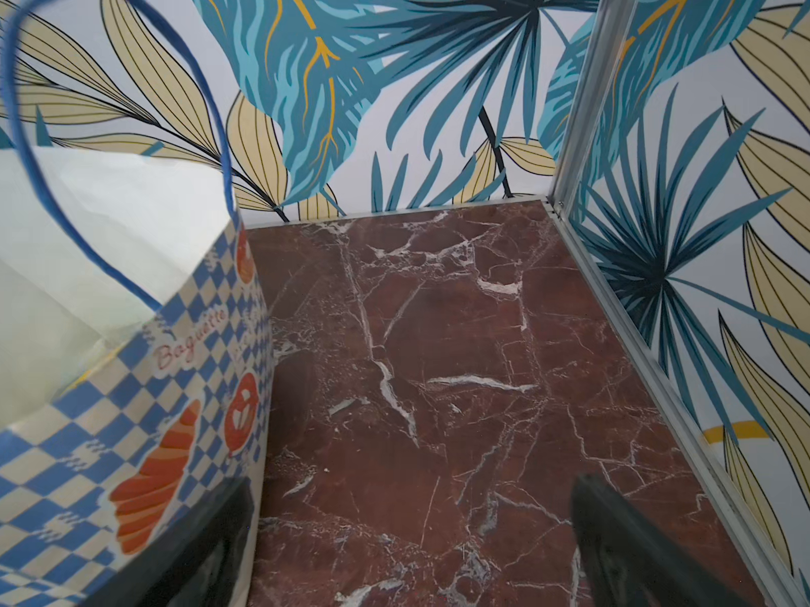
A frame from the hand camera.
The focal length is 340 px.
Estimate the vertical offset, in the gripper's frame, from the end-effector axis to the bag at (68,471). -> down by 32 mm
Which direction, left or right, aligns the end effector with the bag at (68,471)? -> left
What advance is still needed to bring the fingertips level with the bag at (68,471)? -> 30 mm
